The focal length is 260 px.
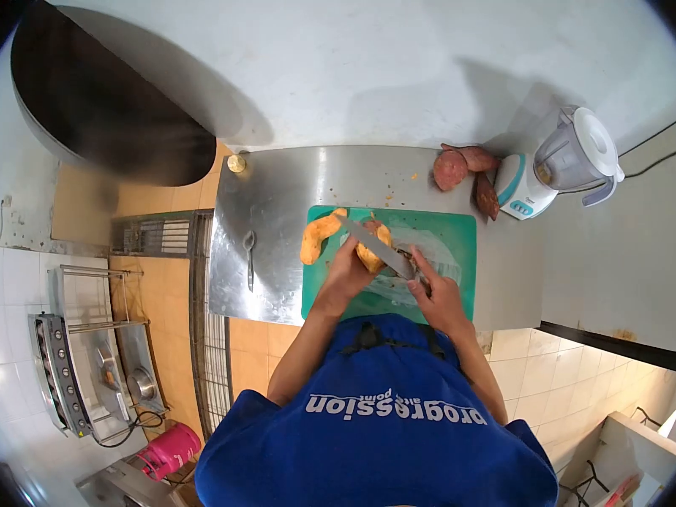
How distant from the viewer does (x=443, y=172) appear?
0.585 metres

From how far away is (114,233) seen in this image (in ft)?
6.180

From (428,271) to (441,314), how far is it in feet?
0.262

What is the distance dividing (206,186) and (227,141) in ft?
3.949

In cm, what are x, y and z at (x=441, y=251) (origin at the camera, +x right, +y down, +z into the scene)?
(24.6, -0.5, 58.2)

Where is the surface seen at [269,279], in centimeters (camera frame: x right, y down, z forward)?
(-18.9, 7.2, 70.0)

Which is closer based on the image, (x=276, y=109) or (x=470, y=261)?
(x=276, y=109)

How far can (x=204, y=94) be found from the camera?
1.437 feet

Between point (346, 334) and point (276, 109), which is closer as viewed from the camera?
point (346, 334)

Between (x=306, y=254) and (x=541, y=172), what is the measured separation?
0.616m

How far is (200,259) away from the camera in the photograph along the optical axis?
1627 mm

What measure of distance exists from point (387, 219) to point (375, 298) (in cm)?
20.2

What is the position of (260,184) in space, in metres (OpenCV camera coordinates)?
(-0.228, -0.205, 0.726)

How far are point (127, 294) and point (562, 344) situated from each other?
337.3cm

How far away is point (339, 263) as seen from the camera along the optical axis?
1.468 ft

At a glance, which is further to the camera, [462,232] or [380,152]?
[380,152]

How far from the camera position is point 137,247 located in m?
1.938

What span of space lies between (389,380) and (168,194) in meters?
2.119

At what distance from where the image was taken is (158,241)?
6.174 ft

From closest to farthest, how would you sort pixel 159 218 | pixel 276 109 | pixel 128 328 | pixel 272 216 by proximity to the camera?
pixel 276 109, pixel 272 216, pixel 128 328, pixel 159 218

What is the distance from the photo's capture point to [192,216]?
1.649 meters

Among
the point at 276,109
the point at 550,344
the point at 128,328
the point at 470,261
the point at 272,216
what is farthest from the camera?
the point at 128,328

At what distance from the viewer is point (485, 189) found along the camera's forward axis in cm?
59.4
